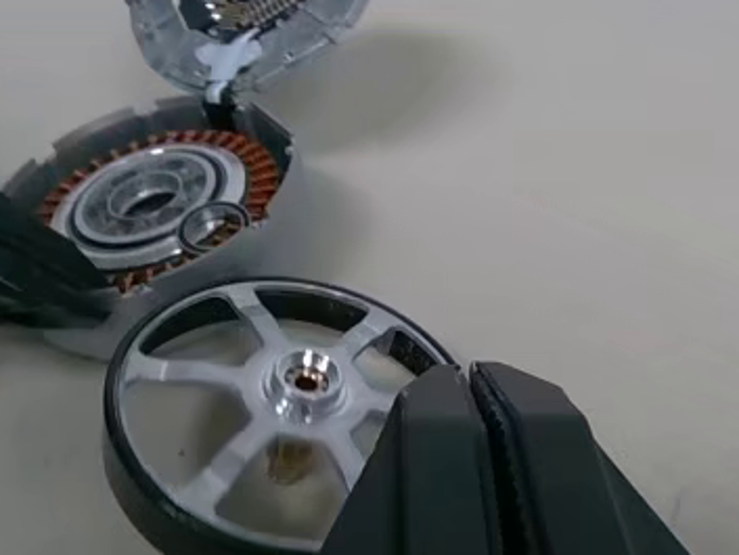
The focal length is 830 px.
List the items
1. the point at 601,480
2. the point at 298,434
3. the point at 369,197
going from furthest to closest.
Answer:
the point at 369,197, the point at 298,434, the point at 601,480

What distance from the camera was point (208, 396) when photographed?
0.192 m

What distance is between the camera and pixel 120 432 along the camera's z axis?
0.581ft

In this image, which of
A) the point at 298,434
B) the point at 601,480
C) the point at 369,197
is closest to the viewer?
the point at 601,480

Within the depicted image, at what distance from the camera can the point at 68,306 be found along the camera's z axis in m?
0.207

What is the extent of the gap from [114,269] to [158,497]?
0.076 m

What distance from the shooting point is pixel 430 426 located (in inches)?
2.99

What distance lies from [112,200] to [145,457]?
9.5 cm

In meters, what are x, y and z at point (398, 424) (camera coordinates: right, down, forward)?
(0.003, 0.014, 0.079)

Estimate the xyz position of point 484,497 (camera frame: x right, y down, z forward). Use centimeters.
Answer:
(1.0, 1.8, 6.8)

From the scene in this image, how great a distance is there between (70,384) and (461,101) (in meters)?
0.152

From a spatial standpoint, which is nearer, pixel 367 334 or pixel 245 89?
pixel 367 334

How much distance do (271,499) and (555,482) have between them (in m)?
0.121

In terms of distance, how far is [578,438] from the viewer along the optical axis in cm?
7.2

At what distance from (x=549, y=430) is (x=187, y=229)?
0.167 meters

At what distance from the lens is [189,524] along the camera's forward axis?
164mm

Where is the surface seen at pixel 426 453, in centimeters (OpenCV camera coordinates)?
(0.5, 1.6, 7.3)

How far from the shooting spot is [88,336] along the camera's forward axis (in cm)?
22.2

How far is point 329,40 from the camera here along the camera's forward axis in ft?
0.848

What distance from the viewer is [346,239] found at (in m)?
0.241

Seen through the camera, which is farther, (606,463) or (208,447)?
(208,447)

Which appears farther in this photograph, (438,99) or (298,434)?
(438,99)

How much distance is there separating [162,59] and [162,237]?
0.079m
